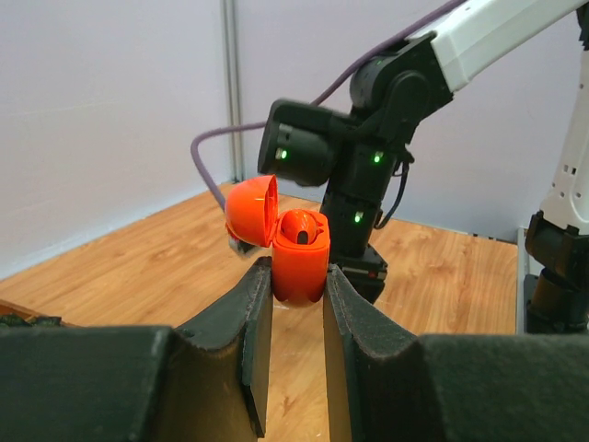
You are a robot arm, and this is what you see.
- Distance of the spot at pixel (80, 271) from camera < 1m? Answer yes or no.
- Yes
- Distance of the spot at pixel (340, 17) from camera < 1.3m? Answer yes or no.
- Yes
- Distance of the spot at pixel (391, 269) from camera < 1m? Answer yes or no.
- Yes
- Distance of the spot at pixel (122, 65) from camera < 0.51m? Answer yes or no.
- No
- Distance of the spot at pixel (59, 126) from camera < 0.3m? Answer yes or no.
- No
- Distance of the spot at pixel (241, 33) from camera < 0.4m? Answer yes or no.
- No
